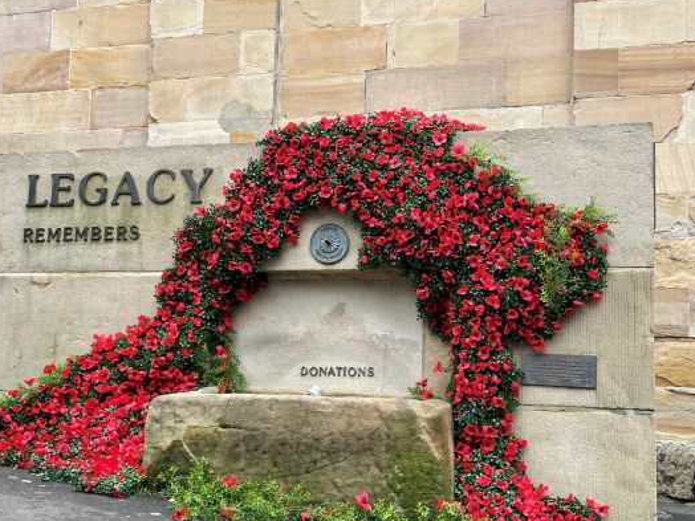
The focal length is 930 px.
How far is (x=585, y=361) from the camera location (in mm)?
5851

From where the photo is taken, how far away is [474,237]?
6.06 m

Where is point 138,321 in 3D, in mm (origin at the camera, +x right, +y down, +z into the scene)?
(-1516, 443, 6734)

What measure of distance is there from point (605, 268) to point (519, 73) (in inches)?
142

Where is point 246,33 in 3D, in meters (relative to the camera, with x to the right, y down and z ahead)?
(-1.06, -2.37, 9.67)

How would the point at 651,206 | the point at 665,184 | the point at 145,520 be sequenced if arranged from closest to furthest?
the point at 145,520 → the point at 651,206 → the point at 665,184

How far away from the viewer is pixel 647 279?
590 centimetres

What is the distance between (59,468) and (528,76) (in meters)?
5.62

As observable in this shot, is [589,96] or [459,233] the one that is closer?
[459,233]

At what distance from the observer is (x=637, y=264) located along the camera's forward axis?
5.93m

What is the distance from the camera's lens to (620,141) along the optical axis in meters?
6.08

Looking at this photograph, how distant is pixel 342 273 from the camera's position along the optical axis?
6.49 metres

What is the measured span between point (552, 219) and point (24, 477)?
3.79m

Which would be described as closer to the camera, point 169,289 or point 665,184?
point 169,289

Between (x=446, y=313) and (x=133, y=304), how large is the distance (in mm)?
2300

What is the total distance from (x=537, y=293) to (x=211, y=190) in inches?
97.8

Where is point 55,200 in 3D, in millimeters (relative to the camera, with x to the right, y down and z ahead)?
(-2238, -457, 7077)

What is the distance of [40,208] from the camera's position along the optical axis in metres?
7.11

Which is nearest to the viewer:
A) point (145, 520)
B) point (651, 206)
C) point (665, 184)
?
point (145, 520)

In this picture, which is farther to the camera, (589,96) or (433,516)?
(589,96)

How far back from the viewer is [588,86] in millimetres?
8646

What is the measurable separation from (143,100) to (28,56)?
1647mm

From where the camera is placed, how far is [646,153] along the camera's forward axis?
6.04 meters
